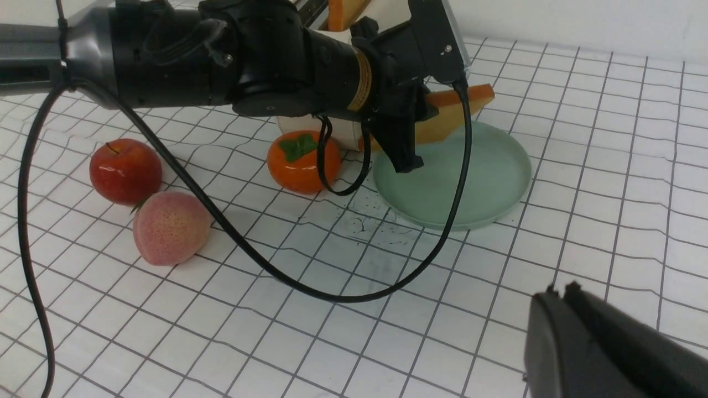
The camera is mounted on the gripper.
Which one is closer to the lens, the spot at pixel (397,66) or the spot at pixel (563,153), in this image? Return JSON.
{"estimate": "spot at pixel (397,66)"}
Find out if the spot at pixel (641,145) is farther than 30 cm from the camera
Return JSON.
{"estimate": true}
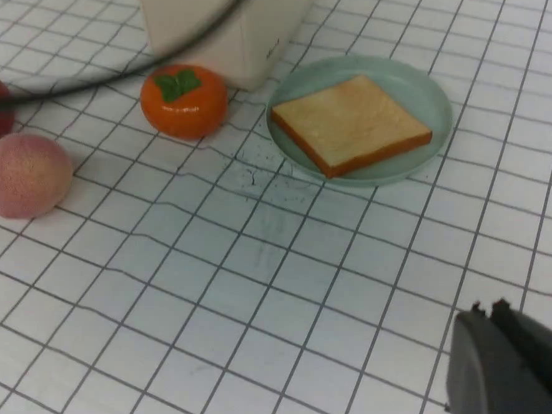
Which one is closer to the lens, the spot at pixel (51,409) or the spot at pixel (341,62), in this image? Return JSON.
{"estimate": "spot at pixel (51,409)"}
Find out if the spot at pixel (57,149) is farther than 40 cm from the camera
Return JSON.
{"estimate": true}
